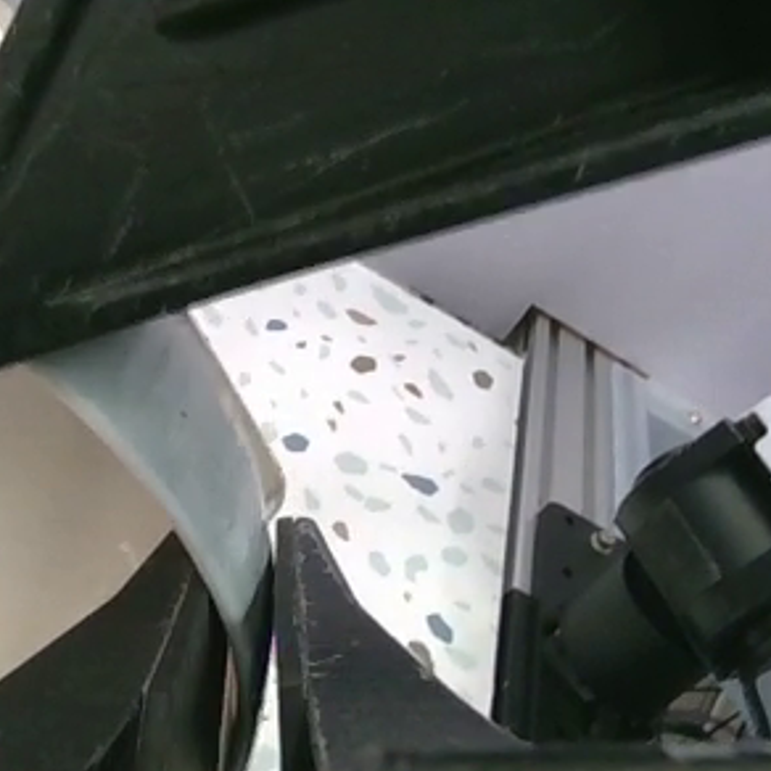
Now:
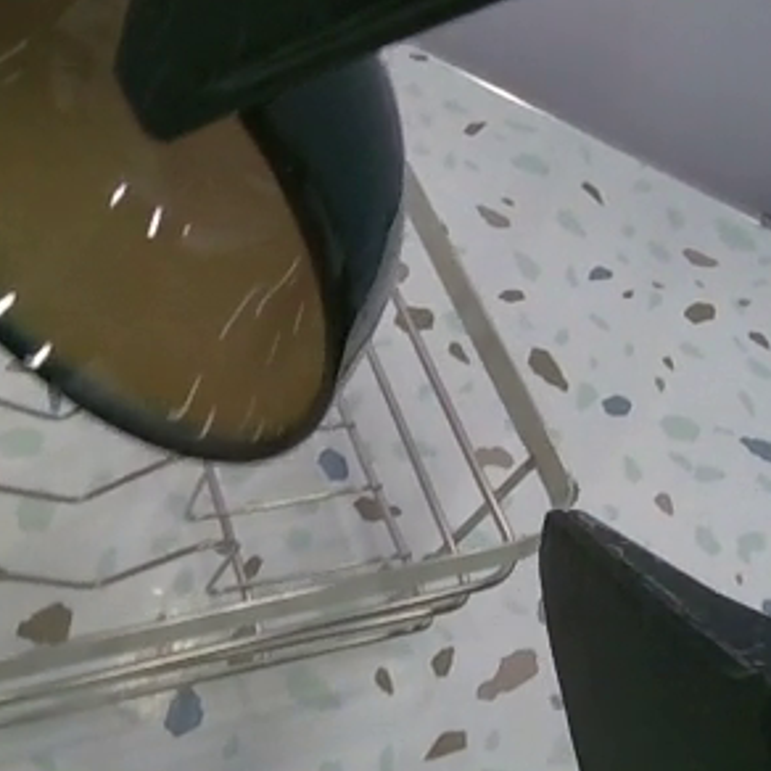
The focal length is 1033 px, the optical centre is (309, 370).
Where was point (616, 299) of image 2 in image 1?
[291, 349]
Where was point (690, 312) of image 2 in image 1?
[355, 363]
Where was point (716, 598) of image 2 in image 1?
on the gripper
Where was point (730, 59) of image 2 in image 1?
hidden
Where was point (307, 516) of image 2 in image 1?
hidden
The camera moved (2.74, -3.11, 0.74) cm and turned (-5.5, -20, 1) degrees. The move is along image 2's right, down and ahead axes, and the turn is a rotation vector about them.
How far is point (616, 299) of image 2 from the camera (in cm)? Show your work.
Match in image 1: (291, 349)
Lens distortion: small
Corrected for the turn = (291, 349) rotated by (5.5, 20, -1) degrees = (665, 241)
Disparity in y = 241 − 299 = -58 px
Pixels from centre = 241 − 370 = -129 px
Depth = (focal length × move down − pixels from centre × move ahead) ÷ disparity = (1033 × (-3.11) − (-129) × 0.74) ÷ (-58) = (-3212.63 − (-95.46)) ÷ (-58) = -3117.17 ÷ (-58) = 53.7 cm
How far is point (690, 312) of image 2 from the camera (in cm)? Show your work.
Match in image 1: (355, 363)
Lens distortion: small
Corrected for the turn = (355, 363) rotated by (5.5, 20, -1) degrees = (739, 253)
Disparity in y = 253 − 312 = -59 px
Pixels from centre = 253 − 370 = -117 px
Depth = (focal length × move down − pixels from centre × move ahead) ÷ disparity = (1033 × (-3.11) − (-117) × 0.74) ÷ (-59) = (-3212.63 − (-86.58)) ÷ (-59) = -3126.05 ÷ (-59) = 53.0 cm
